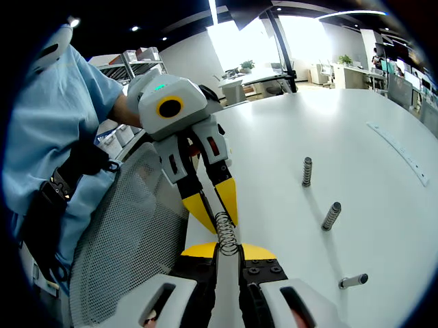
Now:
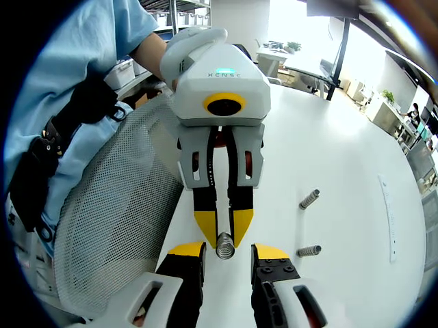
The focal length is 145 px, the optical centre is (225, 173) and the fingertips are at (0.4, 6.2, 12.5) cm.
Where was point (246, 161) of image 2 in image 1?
[210, 144]
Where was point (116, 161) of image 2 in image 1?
[120, 206]
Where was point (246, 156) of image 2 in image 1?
[209, 141]
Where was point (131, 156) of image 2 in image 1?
[133, 201]
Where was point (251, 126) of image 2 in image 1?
[204, 119]
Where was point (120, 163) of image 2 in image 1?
[124, 208]
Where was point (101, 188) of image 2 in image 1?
[110, 230]
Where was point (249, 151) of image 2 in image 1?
[210, 136]
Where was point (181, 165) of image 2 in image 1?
[164, 170]
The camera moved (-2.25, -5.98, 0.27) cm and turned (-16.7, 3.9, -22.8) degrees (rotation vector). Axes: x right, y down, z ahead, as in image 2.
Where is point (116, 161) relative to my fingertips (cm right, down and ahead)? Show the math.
Match in image 1: (120, 206)
Lens distortion: noticeable, but triangulation still works here
Without the rotation = (120, 206) rotated by (16.7, -3.9, 22.8) degrees = (106, 116)
Disparity in y = 116 - 161 = -45 px
Pixels from centre = 116 - 173 = -57 px
Depth = (focal length · move down - pixels from centre · move ahead) / disparity = (145 · (-5.98) - (-57) · 0.27) / (-45) = (-867.1 - (-15.39)) / (-45) = -851.71 / (-45) = 18.9 cm
Right of the camera ≈ -18.0 cm
Down from the camera ≈ -2.0 cm
From the fingertips = (right, down, depth) - fingertips = (-18.0, -2.0, 18.9) - (0.4, 6.2, 12.5) = (-18.4, -8.2, 6.4) cm
Between the fingers? no
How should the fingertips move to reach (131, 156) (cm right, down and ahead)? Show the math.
Match in image 1: (133, 201)
Lens distortion: noticeable, but triangulation still works here
Without the rotation = (133, 201) rotated by (16.7, -3.9, 22.8) degrees = (121, 117)
Disparity in y = 117 - 156 = -39 px
Pixels from centre = 117 - 173 = -56 px
Depth = (focal length · move down - pixels from centre · move ahead) / disparity = (145 · (-5.98) - (-56) · 0.27) / (-39) = (-867.1 - (-15.12)) / (-39) = -851.98 / (-39) = 21.8 cm
Right of the camera ≈ -16.8 cm
Down from the camera ≈ -3.2 cm
From the fingertips = (right, down, depth) - fingertips = (-16.8, -3.2, 21.8) - (0.4, 6.2, 12.5) = (-17.2, -9.4, 9.3) cm
Between the fingers? no
